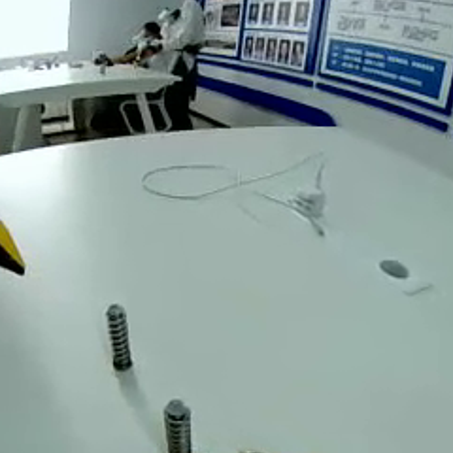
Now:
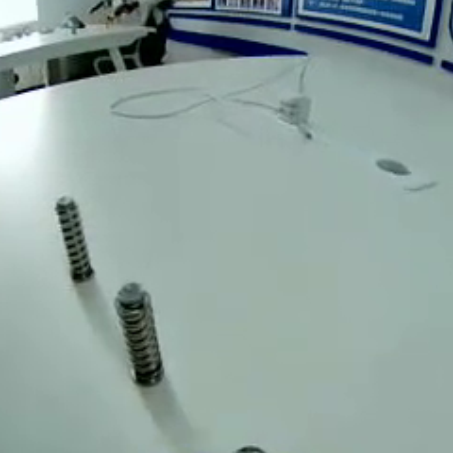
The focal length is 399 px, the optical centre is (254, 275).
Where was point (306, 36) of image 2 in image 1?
[327, 95]
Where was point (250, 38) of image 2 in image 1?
[272, 92]
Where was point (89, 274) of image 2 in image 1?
[129, 365]
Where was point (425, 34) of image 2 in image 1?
[442, 102]
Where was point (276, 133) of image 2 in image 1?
[291, 225]
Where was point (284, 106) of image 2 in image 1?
[301, 200]
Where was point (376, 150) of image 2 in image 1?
[381, 249]
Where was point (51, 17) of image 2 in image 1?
[82, 50]
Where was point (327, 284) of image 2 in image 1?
[324, 388]
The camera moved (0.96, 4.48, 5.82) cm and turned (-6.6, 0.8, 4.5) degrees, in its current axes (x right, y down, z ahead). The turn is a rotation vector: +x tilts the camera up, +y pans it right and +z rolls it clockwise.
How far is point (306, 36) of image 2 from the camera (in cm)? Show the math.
In image 1: (327, 95)
Lens distortion: too large to triangulate
Depth by eye ≈ 249.3 cm
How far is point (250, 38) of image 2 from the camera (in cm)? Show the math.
In image 1: (272, 92)
Lens distortion: too large to triangulate
Depth by eye ≈ 296.1 cm
